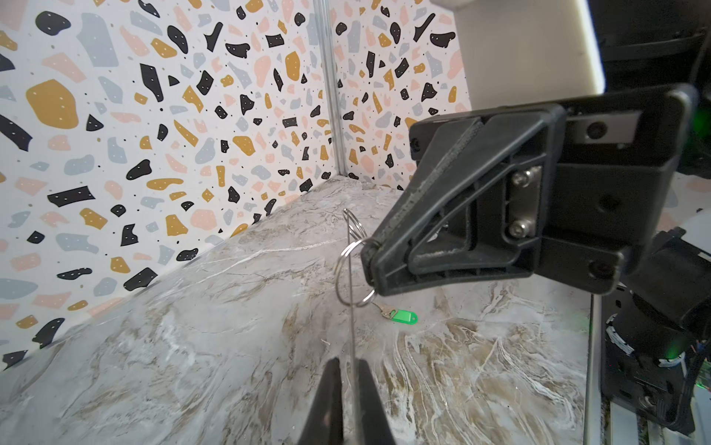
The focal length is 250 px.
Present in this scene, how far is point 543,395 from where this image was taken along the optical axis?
303 mm

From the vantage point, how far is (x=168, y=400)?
34.1 centimetres

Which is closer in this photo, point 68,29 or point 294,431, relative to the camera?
point 294,431

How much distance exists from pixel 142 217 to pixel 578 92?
0.678 meters

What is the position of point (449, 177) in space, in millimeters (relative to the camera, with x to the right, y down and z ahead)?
(37, -19, 95)

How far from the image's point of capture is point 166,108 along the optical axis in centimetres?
50.7

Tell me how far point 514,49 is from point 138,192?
646 mm

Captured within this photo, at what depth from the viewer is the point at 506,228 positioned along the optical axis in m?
0.109

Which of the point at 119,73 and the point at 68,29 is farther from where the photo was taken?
the point at 119,73

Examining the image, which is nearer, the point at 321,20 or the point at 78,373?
the point at 78,373

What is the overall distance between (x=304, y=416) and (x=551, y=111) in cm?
36.2

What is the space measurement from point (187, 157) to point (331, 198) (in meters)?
0.372

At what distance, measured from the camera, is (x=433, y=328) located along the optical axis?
0.389 m

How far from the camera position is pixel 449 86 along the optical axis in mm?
616

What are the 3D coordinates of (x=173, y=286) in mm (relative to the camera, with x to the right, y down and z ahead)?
(-370, 107, 519)

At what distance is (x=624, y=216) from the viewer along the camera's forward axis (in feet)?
0.300

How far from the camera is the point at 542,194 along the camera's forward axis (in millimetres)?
98

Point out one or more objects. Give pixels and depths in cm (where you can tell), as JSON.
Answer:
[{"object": "key ring", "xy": [337, 271]}, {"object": "tiny key", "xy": [402, 316], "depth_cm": 40.7}]
